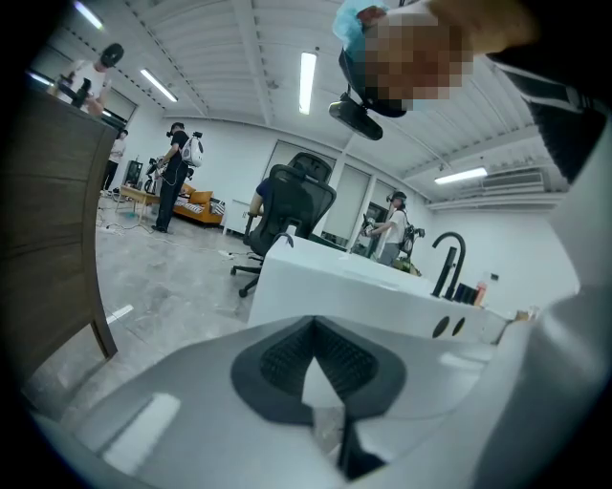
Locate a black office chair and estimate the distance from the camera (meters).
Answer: (292, 205), 0.99 m
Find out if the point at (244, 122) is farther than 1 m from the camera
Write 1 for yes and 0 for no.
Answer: 1
